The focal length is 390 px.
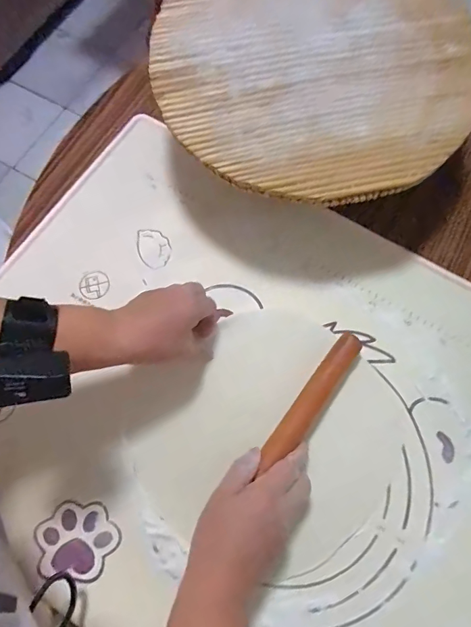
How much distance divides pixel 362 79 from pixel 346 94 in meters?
0.027

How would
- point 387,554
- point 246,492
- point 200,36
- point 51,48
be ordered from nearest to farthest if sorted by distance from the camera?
point 246,492 → point 387,554 → point 200,36 → point 51,48

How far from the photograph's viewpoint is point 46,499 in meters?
0.398

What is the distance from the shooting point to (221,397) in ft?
1.401

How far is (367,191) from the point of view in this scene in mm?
369

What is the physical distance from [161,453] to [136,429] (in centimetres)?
3.6

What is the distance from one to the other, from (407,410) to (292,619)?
22.3cm

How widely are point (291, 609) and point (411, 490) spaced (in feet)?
0.517

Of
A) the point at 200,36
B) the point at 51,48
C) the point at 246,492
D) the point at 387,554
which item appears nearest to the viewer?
the point at 246,492

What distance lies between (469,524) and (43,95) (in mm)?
1745

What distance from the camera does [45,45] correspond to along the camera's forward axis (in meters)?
1.395

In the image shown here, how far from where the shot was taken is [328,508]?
397 mm

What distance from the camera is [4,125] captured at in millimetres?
1417

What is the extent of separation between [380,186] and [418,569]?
1.196ft

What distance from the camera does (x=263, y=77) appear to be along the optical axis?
0.406 m

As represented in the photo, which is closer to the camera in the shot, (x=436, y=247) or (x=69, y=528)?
(x=69, y=528)

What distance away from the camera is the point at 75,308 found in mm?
334

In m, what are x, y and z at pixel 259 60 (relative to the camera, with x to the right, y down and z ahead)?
(0.026, -0.273, 0.410)

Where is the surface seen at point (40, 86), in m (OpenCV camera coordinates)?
(-0.710, -0.830, 1.436)

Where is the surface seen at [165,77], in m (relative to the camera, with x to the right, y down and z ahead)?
(-0.074, -0.251, 0.409)

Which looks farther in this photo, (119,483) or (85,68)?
(85,68)

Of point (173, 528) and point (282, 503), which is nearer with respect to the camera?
point (282, 503)

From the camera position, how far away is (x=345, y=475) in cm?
40.6
